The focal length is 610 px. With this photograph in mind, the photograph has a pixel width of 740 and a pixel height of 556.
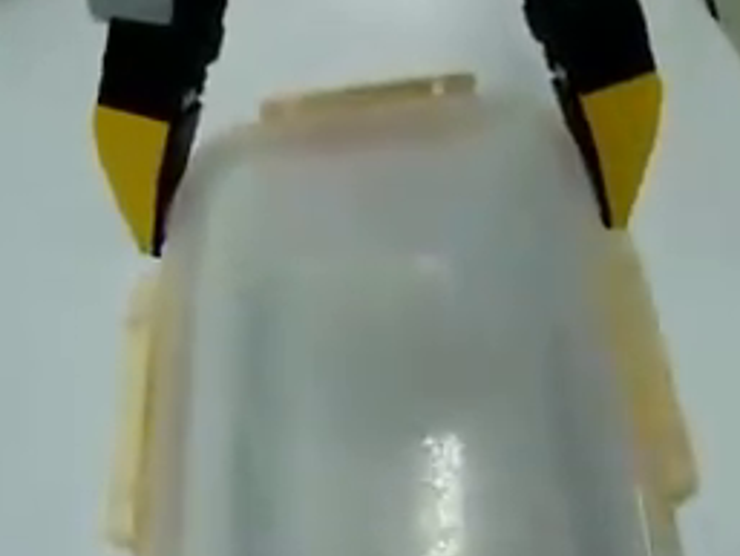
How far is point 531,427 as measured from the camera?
0.162 m

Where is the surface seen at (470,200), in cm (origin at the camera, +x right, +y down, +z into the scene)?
(3.0, -2.4, 18.4)

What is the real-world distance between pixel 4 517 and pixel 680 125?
32.8 centimetres

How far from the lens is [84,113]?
0.315m

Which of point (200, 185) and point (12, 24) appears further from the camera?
point (12, 24)

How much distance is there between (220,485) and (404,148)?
0.379 ft

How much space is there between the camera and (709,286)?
201 mm

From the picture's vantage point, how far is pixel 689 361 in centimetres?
18.7

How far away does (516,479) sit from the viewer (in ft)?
0.514

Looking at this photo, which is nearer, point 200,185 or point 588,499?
point 588,499

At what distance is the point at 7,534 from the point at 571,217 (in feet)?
0.744

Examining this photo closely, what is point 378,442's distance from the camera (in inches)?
6.57

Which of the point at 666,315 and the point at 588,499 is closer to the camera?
the point at 588,499

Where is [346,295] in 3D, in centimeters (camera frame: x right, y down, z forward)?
(-0.7, 0.5, 18.2)

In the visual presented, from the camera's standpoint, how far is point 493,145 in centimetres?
18.7

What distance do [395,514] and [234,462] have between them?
0.047 m

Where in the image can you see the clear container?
[393,491]

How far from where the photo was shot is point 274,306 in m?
0.181
